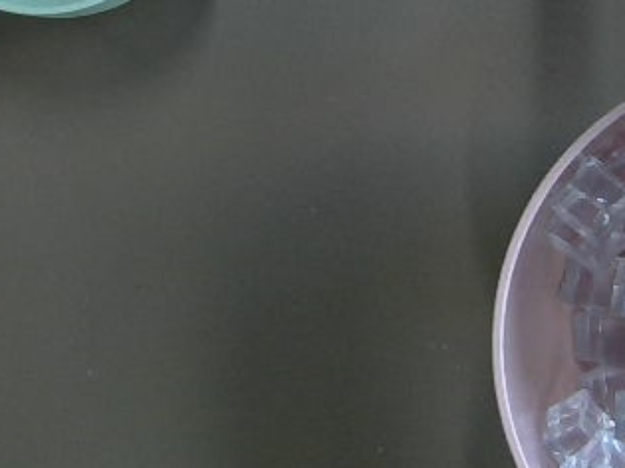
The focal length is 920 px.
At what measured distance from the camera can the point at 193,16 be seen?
1.393ft

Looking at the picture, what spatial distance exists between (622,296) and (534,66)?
113 mm

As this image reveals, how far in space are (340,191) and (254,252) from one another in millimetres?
48

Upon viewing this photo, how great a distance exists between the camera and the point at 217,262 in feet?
1.378

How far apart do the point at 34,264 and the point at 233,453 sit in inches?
4.93

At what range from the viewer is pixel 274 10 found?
0.421 m

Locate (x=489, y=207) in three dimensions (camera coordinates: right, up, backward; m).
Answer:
(0.079, 0.012, -0.407)

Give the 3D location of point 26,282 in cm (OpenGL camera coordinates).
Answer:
(-13.2, -2.2, -42.9)

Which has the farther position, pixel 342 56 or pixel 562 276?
pixel 342 56

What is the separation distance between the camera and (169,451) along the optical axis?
42.0 cm

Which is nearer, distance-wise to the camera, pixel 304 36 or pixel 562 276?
pixel 562 276

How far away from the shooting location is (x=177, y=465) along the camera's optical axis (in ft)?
1.376

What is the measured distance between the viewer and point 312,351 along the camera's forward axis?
414 millimetres

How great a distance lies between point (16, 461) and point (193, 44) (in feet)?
0.676

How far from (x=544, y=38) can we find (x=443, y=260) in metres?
0.110

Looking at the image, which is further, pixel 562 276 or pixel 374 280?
pixel 374 280

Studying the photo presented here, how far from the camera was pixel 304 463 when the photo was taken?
41.3 cm

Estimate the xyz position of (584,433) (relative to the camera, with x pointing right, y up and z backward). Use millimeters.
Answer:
(100, -73, -345)

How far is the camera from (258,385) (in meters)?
0.417

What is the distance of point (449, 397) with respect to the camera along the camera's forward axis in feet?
1.335

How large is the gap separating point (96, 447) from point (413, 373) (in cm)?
14.6
